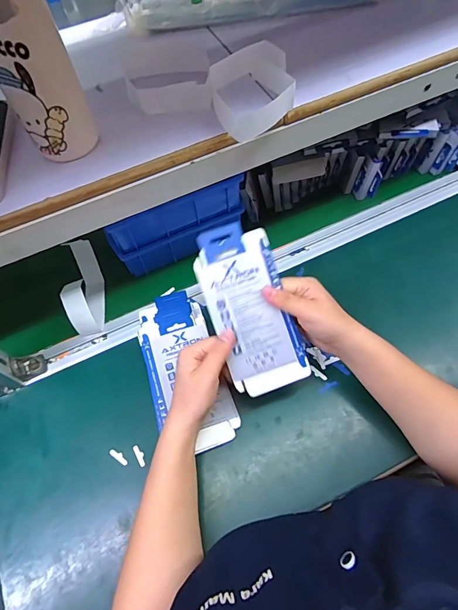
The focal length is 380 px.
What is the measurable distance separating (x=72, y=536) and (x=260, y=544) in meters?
0.241

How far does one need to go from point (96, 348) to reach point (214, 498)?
0.844 ft

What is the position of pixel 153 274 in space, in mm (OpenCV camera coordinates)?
(-117, -47, 595)

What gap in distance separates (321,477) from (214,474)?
12.4cm

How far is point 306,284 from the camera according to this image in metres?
0.438

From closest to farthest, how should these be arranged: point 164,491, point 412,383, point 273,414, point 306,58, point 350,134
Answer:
point 164,491 < point 412,383 < point 273,414 < point 350,134 < point 306,58

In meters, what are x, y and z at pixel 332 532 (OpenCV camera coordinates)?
(0.082, 0.181, 0.305)

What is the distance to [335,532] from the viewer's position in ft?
0.995

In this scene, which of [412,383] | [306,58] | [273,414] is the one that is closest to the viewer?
[412,383]

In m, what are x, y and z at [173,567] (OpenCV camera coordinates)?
(-0.052, 0.246, 0.360)

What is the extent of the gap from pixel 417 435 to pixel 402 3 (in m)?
0.696

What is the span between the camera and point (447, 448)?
1.333 ft

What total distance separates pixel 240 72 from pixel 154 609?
1.793 ft

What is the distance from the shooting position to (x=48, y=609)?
15.97 inches

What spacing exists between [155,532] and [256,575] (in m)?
0.130

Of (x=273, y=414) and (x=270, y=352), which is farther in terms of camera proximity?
(x=273, y=414)

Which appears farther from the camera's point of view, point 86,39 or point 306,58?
point 306,58

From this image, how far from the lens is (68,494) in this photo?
0.454 m

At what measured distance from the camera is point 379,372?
435 mm

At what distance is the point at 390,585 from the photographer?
227 millimetres

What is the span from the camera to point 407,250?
0.597 m

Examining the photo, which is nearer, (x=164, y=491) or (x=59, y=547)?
(x=164, y=491)

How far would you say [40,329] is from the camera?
2.775ft
